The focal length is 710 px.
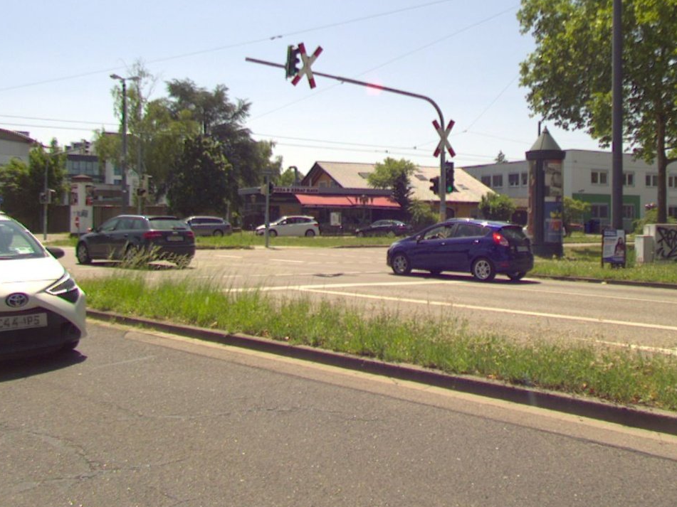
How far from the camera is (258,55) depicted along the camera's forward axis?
19.8 meters

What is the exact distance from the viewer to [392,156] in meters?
67.8

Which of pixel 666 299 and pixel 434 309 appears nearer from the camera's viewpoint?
pixel 434 309

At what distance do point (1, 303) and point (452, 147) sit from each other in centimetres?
1753

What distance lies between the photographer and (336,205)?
238 ft

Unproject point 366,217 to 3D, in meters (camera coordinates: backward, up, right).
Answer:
(-66.45, 3.30, 2.74)

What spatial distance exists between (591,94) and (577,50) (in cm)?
224

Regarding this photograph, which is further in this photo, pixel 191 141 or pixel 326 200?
pixel 326 200

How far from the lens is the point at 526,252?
15703mm

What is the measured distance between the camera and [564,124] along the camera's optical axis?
3183 cm

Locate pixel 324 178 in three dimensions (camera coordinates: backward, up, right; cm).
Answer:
(-7746, 799, -136)

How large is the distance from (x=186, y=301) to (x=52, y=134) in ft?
190

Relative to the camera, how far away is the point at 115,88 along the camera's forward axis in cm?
5566

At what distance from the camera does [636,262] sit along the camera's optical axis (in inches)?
776

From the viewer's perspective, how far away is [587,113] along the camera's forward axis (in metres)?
32.1

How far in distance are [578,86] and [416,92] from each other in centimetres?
1309

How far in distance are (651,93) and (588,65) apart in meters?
5.09

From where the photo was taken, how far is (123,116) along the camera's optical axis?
4890 cm

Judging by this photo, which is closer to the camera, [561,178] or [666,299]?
[666,299]

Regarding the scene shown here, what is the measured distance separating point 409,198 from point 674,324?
191 ft

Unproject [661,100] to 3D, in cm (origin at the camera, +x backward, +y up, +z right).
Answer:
(-3206, 698, 1525)

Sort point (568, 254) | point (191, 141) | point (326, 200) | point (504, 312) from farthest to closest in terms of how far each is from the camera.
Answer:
point (326, 200) > point (191, 141) > point (568, 254) > point (504, 312)

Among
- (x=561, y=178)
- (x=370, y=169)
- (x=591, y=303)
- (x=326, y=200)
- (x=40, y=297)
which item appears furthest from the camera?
(x=370, y=169)
